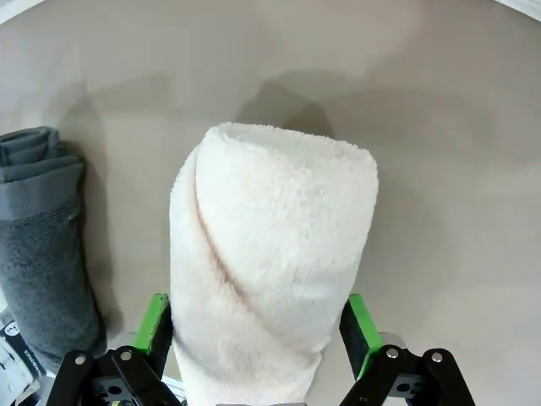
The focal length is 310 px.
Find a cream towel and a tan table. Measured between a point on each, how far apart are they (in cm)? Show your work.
Cream towel: pixel (270, 245), depth ≈ 8.7 cm
Tan table: pixel (439, 127), depth ≈ 12.2 cm
Gap across the image ≈ 9.1 cm
Depth gap = 12.2 - 8.7 = 3.5 cm
Straight-line distance = sqrt(gap across the image^2 + depth gap^2) = sqrt(9.1^2 + 3.5^2) = 9.7 cm
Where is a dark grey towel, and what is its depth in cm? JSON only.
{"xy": [42, 245], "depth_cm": 14.8}
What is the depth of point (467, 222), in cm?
13.4
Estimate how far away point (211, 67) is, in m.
0.140
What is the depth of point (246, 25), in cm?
12.8
